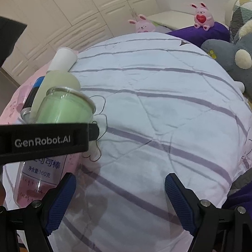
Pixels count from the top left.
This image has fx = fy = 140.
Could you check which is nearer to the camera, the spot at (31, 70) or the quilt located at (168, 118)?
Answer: Pretty sure it's the quilt located at (168, 118).
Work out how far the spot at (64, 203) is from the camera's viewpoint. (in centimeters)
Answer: About 8.2 centimeters.
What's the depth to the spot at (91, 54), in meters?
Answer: 0.374 meters.
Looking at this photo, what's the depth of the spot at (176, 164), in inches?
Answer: About 4.9 inches.
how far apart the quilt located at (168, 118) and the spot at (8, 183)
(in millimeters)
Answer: Around 332 millimeters.
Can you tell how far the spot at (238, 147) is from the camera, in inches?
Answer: 4.7 inches.
